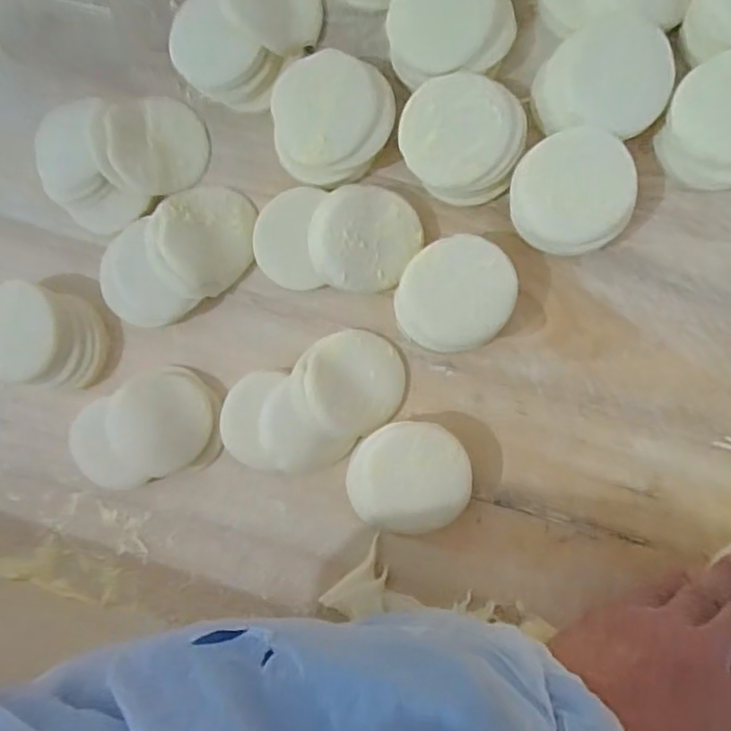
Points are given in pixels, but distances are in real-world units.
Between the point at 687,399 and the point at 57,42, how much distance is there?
16.85 inches

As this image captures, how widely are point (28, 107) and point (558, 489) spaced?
0.400 metres

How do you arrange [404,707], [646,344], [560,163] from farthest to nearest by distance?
[646,344] > [560,163] > [404,707]

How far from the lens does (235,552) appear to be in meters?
0.398

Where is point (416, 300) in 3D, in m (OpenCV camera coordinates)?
(0.028, -0.037, 0.359)

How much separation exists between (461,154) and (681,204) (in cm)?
13.0

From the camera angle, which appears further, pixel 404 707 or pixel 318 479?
pixel 318 479

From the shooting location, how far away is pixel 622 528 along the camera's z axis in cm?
38.3

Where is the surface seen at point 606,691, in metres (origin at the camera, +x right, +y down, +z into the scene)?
(0.101, 0.136, 0.280)

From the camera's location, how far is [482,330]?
1.165 feet

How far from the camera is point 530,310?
0.375m

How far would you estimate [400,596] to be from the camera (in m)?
0.383

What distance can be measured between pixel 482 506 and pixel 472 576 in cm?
4.2

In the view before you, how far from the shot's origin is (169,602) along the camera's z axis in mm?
398

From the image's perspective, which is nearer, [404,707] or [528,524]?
[404,707]

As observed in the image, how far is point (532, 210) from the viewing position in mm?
343

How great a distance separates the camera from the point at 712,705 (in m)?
0.287

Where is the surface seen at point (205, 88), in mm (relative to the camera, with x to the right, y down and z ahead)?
(-91, -158, 359)

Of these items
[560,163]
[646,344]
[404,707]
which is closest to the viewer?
[404,707]

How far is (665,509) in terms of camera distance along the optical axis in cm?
37.9

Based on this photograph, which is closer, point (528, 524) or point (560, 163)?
point (560, 163)

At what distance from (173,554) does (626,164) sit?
34.1 centimetres

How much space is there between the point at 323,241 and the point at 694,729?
0.281 metres
